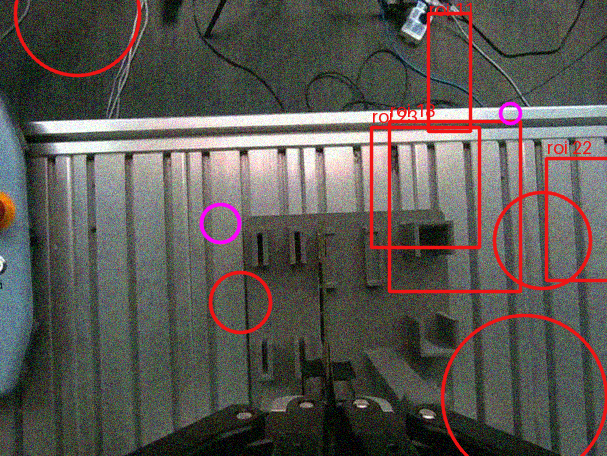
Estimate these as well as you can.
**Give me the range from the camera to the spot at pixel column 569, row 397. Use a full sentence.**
The image puts the spot at pixel column 569, row 397 at a depth of 39.7 cm.

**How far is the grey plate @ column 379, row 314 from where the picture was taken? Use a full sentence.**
From the lens, the grey plate @ column 379, row 314 is about 38.5 cm away.

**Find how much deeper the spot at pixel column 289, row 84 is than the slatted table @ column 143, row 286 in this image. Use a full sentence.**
With the slatted table @ column 143, row 286 set to zero depth, the spot at pixel column 289, row 84 sits at 85.6 cm.

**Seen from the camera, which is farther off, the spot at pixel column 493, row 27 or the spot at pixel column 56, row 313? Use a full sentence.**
As for the spot at pixel column 493, row 27 and the spot at pixel column 56, row 313, the farther away is the spot at pixel column 493, row 27.

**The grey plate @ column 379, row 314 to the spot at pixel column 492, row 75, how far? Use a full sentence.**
Between the grey plate @ column 379, row 314 and the spot at pixel column 492, row 75, the distance is 123.5 cm.

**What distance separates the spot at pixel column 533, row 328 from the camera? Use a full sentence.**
In camera coordinates, the spot at pixel column 533, row 328 has a depth of 39.9 cm.

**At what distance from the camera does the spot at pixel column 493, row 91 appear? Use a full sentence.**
The image puts the spot at pixel column 493, row 91 at a depth of 127.9 cm.

